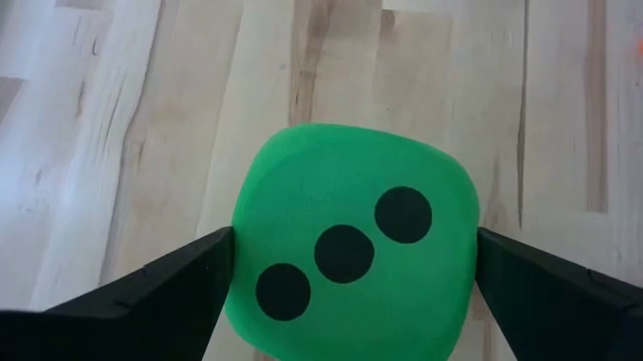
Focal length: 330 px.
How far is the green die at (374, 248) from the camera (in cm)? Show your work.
Physical size ≈ 7.6 cm
Edges: (235, 237), (475, 256)
Apparent size = √((475 − 235)² + (256 − 237)²) = 241 px
Depth = focal length × physical size / apparent size = 330 × 7.6 / 241 = 10.4 cm
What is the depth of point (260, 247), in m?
0.104
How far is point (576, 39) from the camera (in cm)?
17.4
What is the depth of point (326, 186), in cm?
10.6
